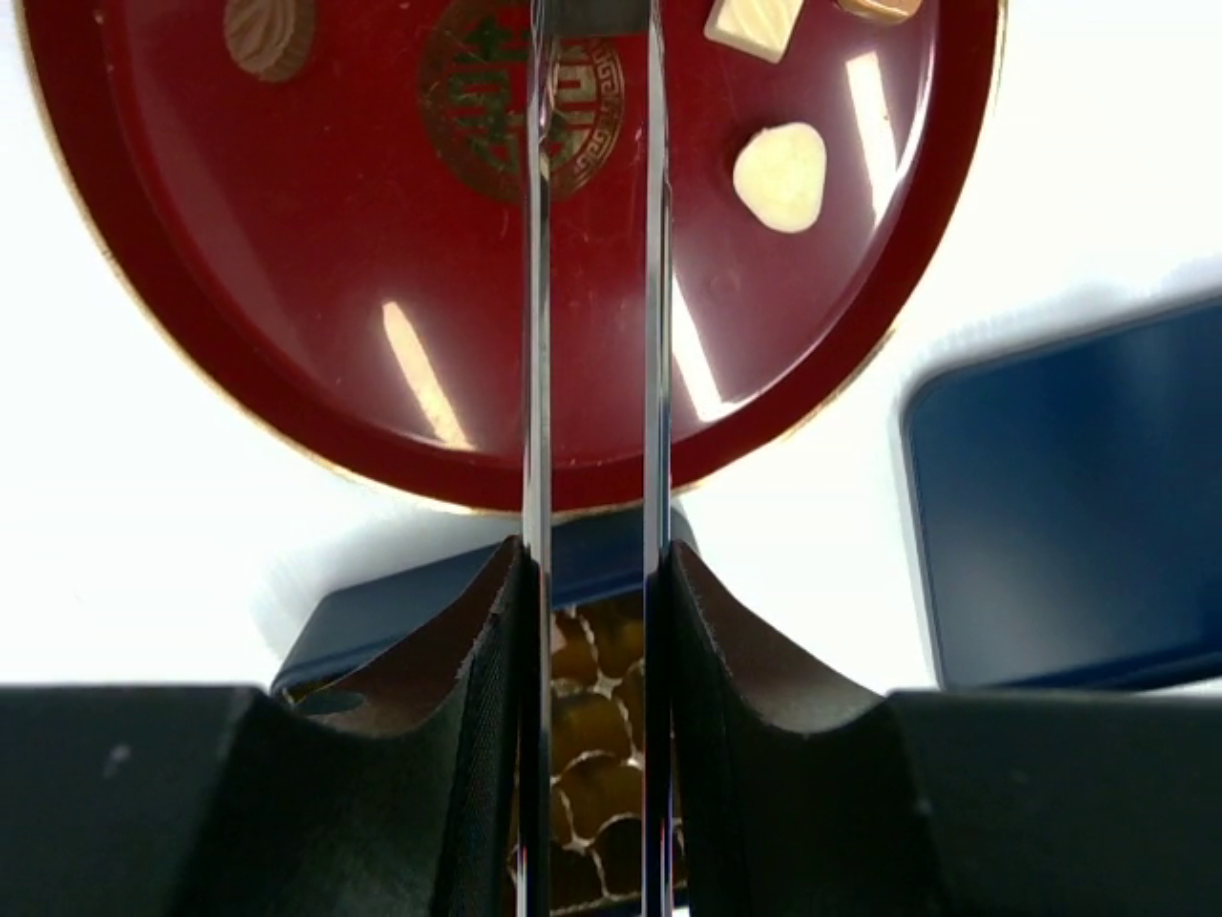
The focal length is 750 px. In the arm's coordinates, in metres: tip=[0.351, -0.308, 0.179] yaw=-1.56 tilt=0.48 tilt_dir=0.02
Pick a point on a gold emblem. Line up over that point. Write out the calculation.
Gold emblem: at (472, 71)
Where the gripper would land: (601, 356)
Gap right in the picture ≈ -0.043 m
Gap up in the picture ≈ 0.098 m
Picture right, in the arm's axes = (cos(yaw), sin(yaw)) = (cos(-1.56), sin(-1.56)) = (0.011, -1.000)
Picture up, in the arm's axes = (-sin(yaw), cos(yaw)) = (1.000, 0.011)
Move = gap right × picture right + gap up × picture up = -0.043 × (0.011, -1.000) + 0.098 × (1.000, 0.011) = (0.098, 0.044) m
Target = tip + move = (0.351, -0.308) + (0.098, 0.044) = (0.449, -0.264) m
Length of the move = √(0.098² + 0.044²) = 0.107 m
Lined up to begin with (within 0.02 m)? 0.107 ≥ 0.02, so no
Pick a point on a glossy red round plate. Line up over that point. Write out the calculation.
Glossy red round plate: at (316, 224)
Where the gripper would land: (601, 356)
Gap right in the picture ≈ -0.103 m
Gap up in the picture ≈ 0.049 m
Picture right, in the arm's axes = (cos(yaw), sin(yaw)) = (cos(-1.56), sin(-1.56)) = (0.011, -1.000)
Picture up, in the arm's axes = (-sin(yaw), cos(yaw)) = (1.000, 0.011)
Move = gap right × picture right + gap up × picture up = -0.103 × (0.011, -1.000) + 0.049 × (1.000, 0.011) = (0.048, 0.104) m
Target = tip + move = (0.351, -0.308) + (0.048, 0.104) = (0.399, -0.204) m
Length of the move = √(0.048² + 0.104²) = 0.115 m
Lined up to begin with (within 0.02 m)? 0.115 ≥ 0.02, so no
